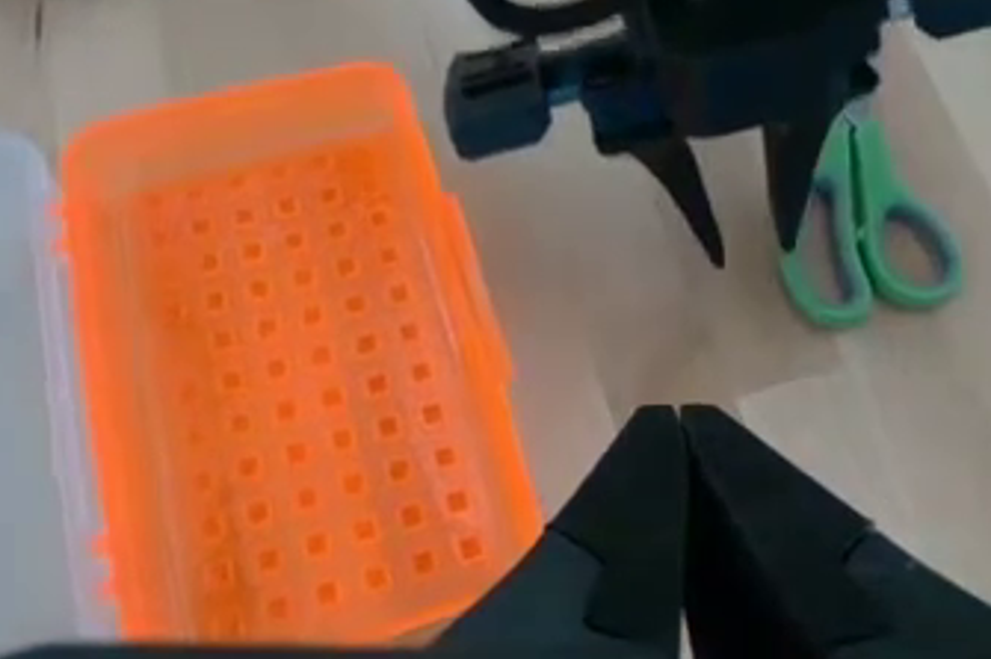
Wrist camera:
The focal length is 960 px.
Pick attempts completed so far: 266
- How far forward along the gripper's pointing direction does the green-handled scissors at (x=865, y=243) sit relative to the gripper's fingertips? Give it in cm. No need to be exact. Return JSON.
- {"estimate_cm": 29}
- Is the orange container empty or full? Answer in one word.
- Empty
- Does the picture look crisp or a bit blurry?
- A bit blurry
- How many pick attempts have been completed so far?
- 266 pick attempts
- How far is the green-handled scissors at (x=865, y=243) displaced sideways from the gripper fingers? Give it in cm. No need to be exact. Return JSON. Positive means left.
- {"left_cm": -11}
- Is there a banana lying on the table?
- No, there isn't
